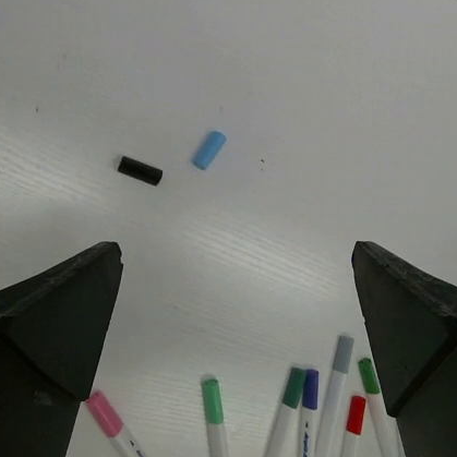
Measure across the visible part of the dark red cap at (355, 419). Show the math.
Physical size ≈ 3.1 cm
Edge pixels: (353, 433), (359, 396)
Size in pixels = √((359 - 353)² + (433 - 396)²) = 37 px
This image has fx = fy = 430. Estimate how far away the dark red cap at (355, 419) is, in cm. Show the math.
Depth = focal length · physical size / size in pixels = 430 · 3.1 / 37 = 36.0 cm
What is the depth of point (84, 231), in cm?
29.4
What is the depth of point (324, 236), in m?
0.376
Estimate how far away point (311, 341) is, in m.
0.366
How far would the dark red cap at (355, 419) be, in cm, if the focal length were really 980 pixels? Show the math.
Depth = focal length · physical size / size in pixels = 980 · 3.1 / 37 = 82.1 cm
